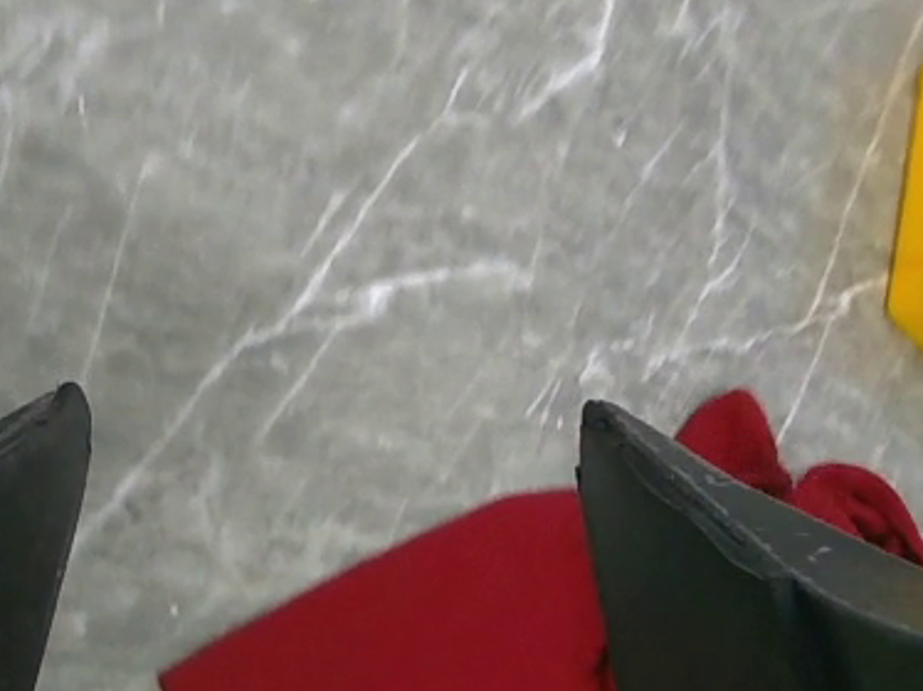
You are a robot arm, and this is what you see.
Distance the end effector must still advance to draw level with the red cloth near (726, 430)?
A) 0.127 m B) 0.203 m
B
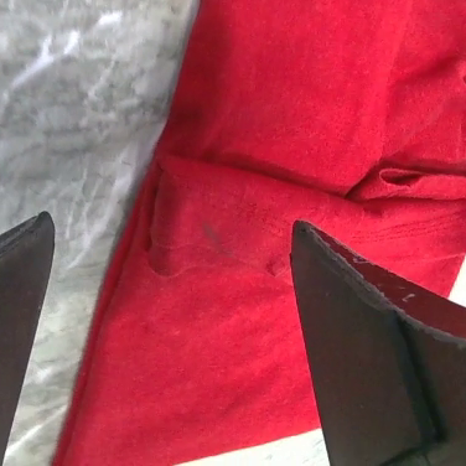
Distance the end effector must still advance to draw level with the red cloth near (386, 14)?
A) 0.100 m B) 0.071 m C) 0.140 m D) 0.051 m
A
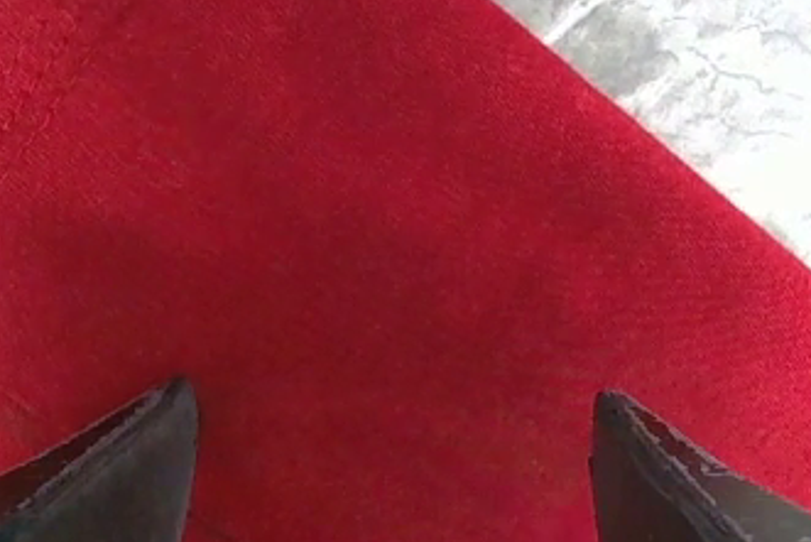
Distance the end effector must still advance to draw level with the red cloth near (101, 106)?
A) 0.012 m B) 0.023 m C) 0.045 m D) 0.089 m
B
